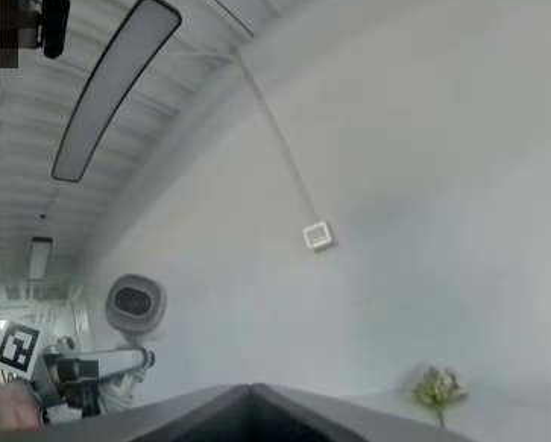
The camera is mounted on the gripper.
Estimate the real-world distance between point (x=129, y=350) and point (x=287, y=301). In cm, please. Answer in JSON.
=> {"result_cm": 69.7}
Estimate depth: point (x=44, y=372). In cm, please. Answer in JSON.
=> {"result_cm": 13.5}
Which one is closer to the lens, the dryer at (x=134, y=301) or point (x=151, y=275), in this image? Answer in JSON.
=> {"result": "dryer at (x=134, y=301)"}
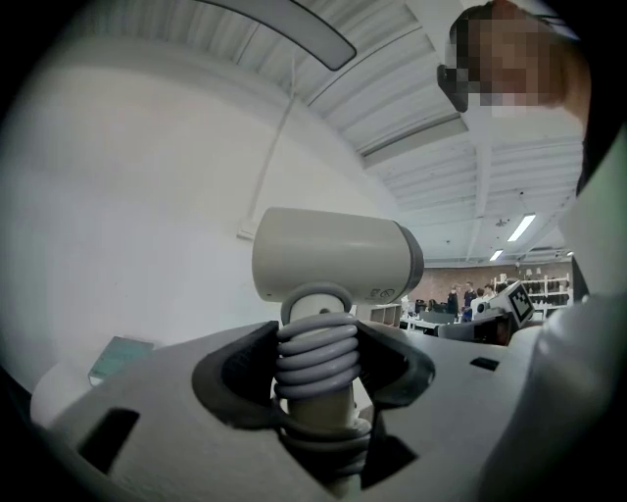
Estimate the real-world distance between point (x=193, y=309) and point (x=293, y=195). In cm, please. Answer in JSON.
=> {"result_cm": 80.8}
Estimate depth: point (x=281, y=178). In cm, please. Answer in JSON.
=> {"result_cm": 84.0}
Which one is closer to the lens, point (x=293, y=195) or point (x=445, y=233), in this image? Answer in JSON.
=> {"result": "point (x=293, y=195)"}
